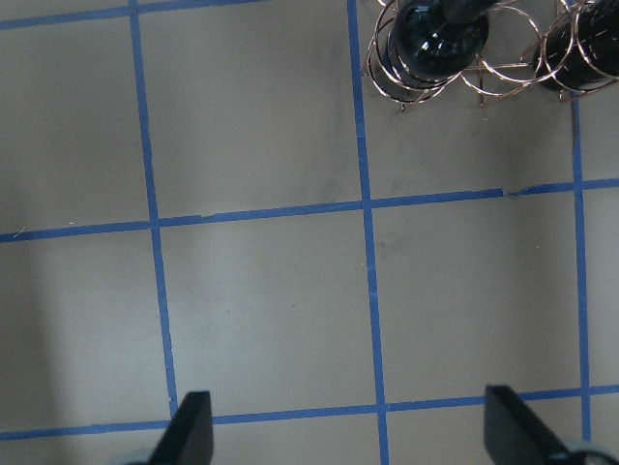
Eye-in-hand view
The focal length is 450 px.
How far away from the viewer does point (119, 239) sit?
51.6 cm
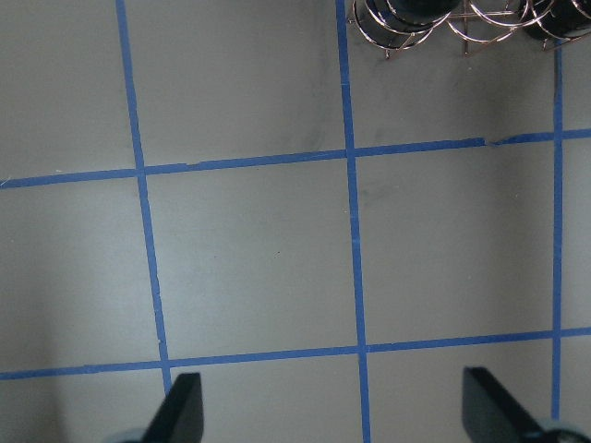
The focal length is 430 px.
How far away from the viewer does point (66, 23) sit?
47.1 cm
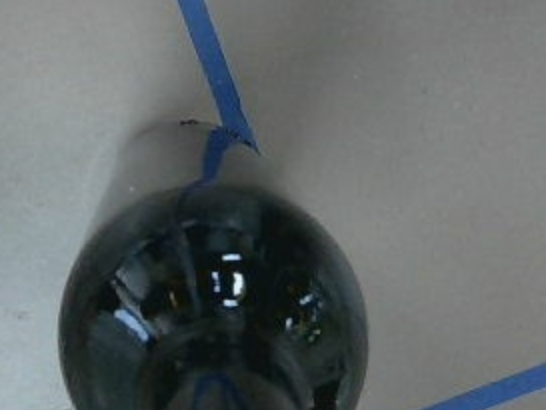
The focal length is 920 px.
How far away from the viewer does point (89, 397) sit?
21.2 cm
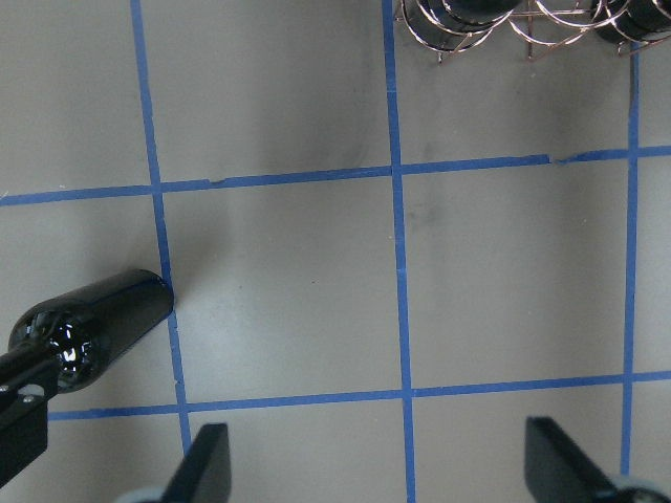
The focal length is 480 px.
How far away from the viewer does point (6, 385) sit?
28.7 cm
